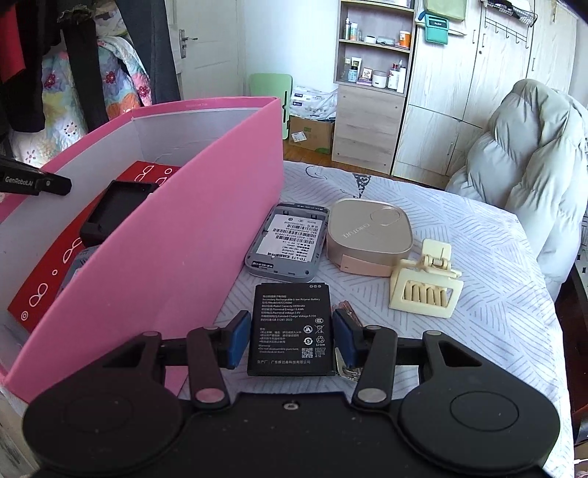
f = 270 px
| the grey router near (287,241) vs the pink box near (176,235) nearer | The pink box. |
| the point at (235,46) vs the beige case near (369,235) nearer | The beige case near (369,235). |
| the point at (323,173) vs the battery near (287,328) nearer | The battery near (287,328). |
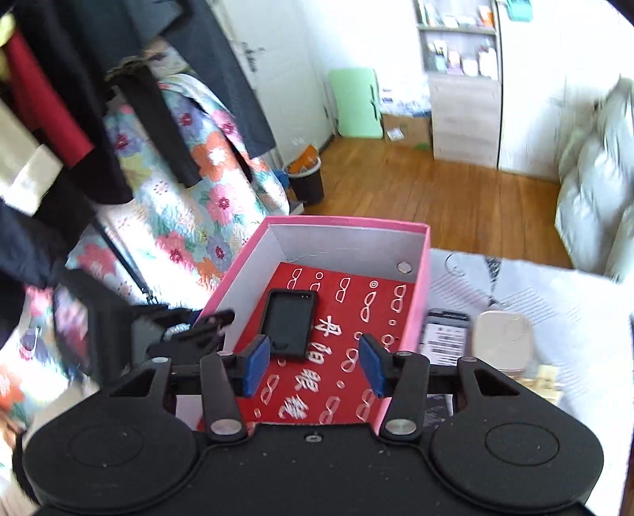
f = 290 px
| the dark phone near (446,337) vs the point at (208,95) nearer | The dark phone near (446,337). |
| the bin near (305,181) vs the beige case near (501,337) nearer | The beige case. |
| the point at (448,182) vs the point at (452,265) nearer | The point at (452,265). |
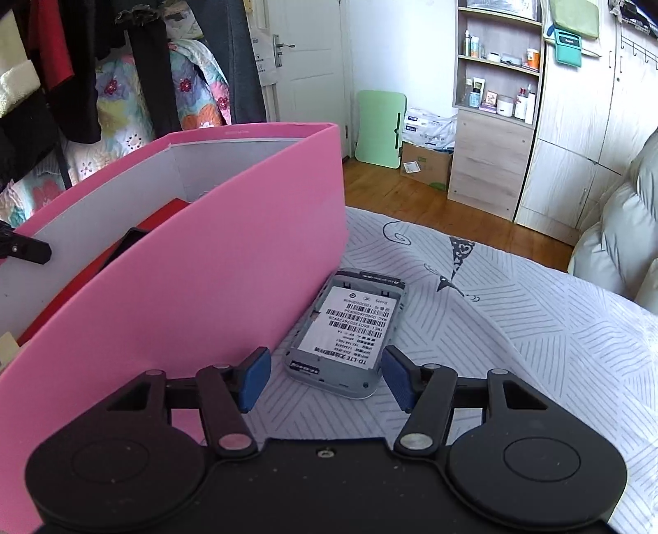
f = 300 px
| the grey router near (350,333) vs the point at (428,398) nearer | The point at (428,398). |
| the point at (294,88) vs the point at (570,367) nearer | The point at (570,367). |
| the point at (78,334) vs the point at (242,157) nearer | The point at (78,334). |
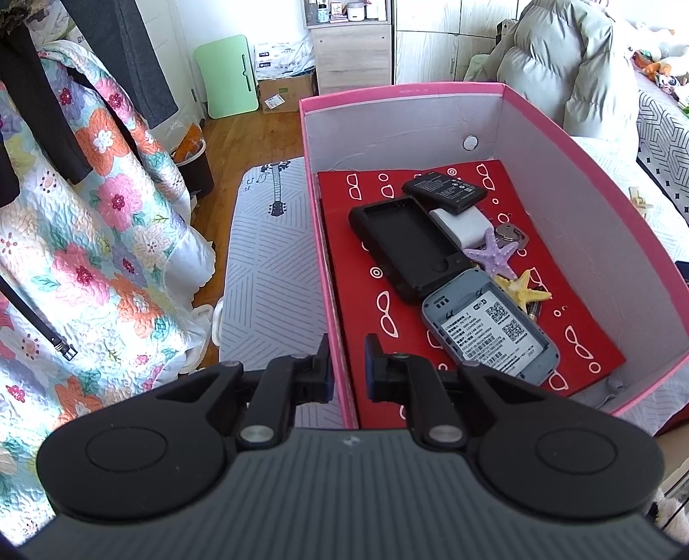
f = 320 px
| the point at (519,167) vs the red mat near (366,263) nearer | The red mat near (366,263). |
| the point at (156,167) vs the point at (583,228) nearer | The point at (583,228). |
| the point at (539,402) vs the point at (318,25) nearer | The point at (539,402). |
